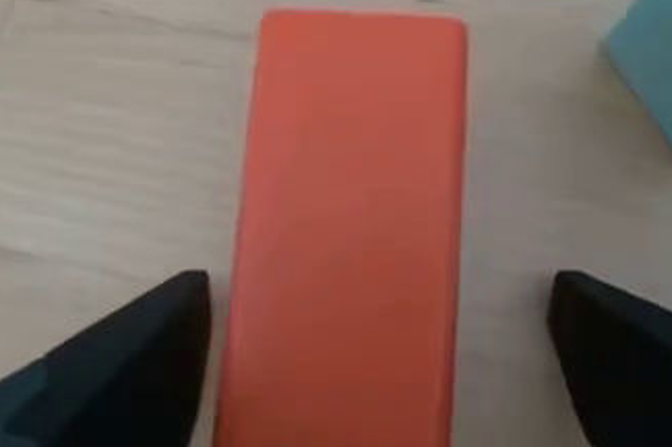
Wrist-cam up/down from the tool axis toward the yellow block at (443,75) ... No yellow block visible
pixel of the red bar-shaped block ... (340,234)
